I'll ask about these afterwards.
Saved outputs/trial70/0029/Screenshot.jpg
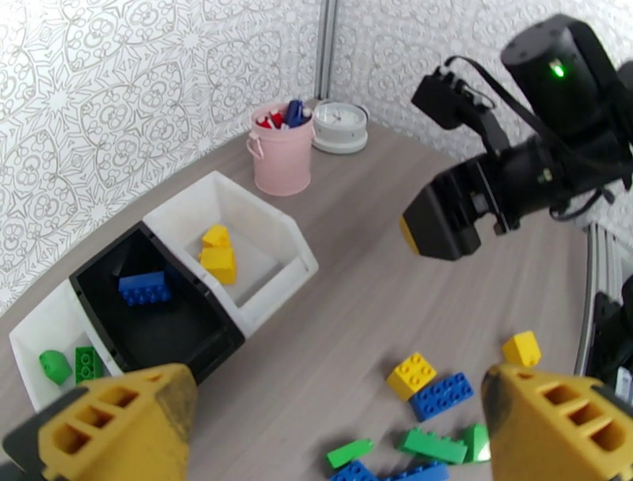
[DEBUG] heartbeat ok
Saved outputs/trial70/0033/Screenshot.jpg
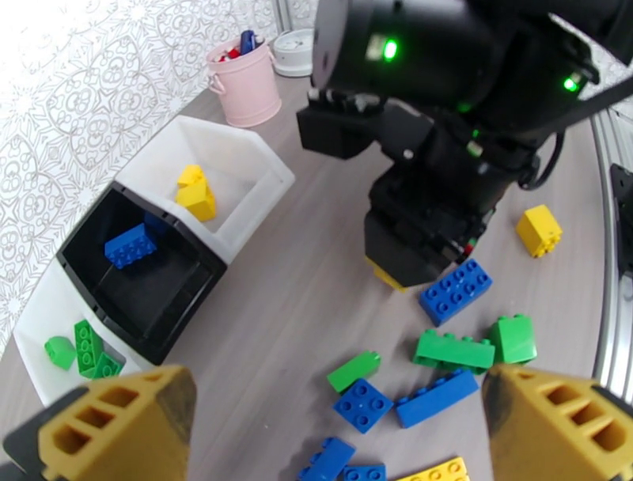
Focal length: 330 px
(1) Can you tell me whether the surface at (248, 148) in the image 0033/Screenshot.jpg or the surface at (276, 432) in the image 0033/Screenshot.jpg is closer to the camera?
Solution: surface at (276, 432) in the image 0033/Screenshot.jpg
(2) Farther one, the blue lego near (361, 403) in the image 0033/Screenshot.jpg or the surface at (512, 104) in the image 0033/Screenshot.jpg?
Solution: blue lego near (361, 403) in the image 0033/Screenshot.jpg
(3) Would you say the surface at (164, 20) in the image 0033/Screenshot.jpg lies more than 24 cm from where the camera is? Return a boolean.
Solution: True
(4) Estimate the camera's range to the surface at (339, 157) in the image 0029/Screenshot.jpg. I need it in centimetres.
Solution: 59
